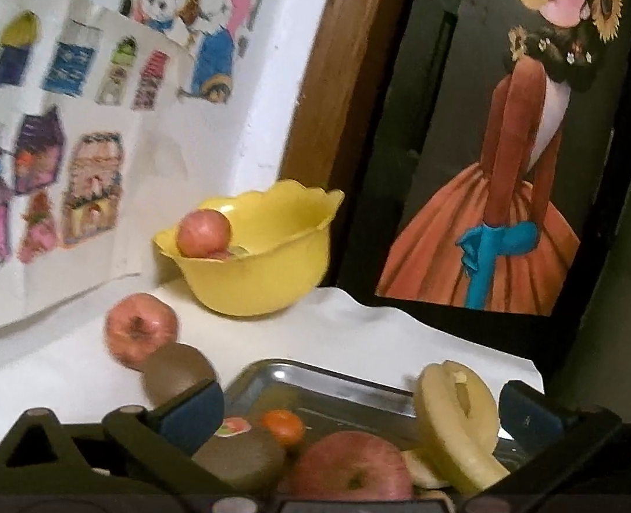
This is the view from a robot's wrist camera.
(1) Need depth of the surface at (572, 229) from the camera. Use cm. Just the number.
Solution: 103.4
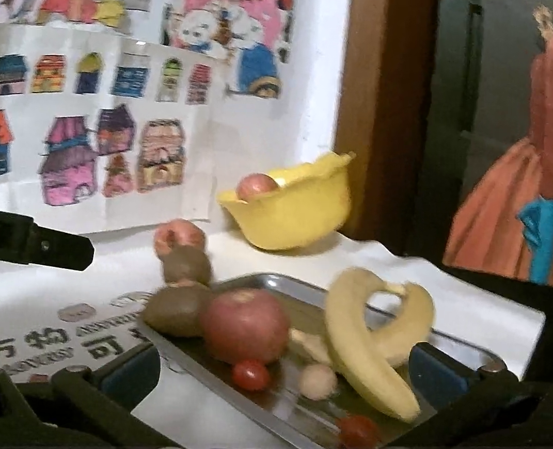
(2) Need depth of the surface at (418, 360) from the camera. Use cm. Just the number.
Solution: 11.7
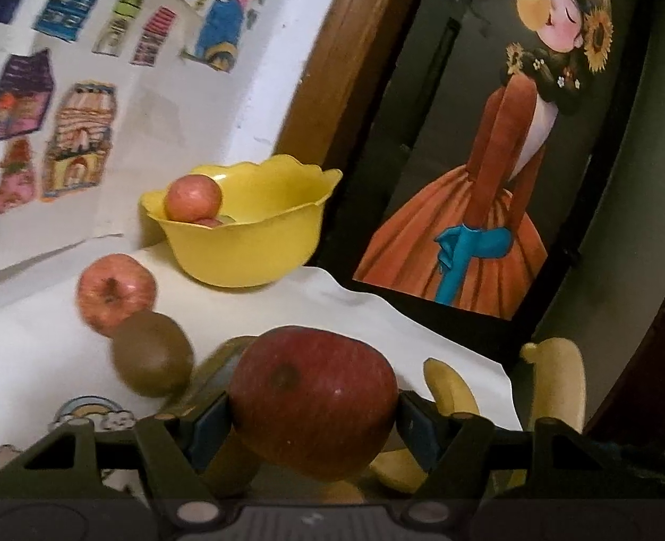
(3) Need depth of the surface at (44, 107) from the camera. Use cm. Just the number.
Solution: 21.8
